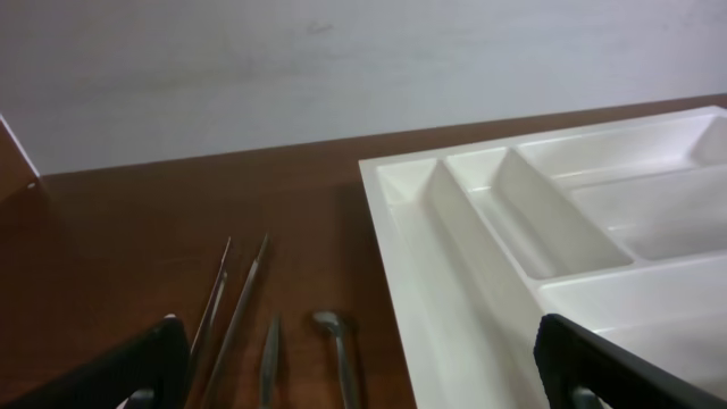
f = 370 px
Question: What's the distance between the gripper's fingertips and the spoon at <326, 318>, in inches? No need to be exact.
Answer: 9

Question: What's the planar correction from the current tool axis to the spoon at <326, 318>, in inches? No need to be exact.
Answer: left: 1, down: 6

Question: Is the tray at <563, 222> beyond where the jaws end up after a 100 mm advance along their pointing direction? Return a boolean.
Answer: true

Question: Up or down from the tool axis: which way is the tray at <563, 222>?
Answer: down

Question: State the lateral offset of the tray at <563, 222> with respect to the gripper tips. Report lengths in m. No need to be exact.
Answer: right: 0.18

